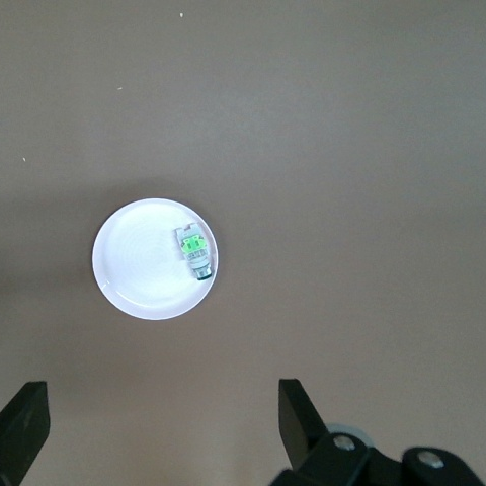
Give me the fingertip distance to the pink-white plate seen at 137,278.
About 43.5 centimetres from the pink-white plate seen at 137,278.

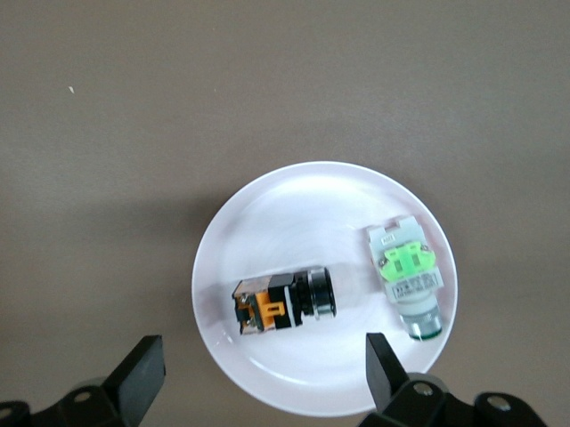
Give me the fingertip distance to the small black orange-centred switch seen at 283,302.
About 6.1 centimetres from the small black orange-centred switch seen at 283,302.

